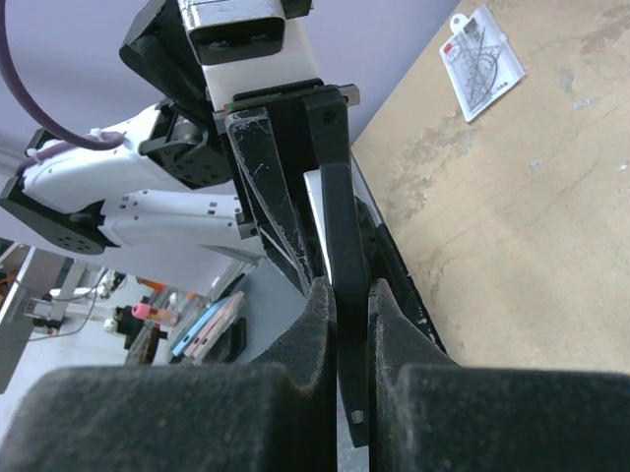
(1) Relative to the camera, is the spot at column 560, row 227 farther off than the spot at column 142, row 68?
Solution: yes
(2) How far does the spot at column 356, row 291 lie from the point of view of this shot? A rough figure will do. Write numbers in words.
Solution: twelve centimetres
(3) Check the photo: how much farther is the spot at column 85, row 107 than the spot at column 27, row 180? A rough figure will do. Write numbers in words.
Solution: twenty-three centimetres
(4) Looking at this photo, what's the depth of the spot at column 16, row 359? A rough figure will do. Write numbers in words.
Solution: one hundred sixteen centimetres
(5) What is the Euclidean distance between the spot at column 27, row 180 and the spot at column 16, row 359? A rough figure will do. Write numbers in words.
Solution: ninety-four centimetres
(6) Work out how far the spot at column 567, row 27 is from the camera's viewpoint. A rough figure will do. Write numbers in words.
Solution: forty-two centimetres
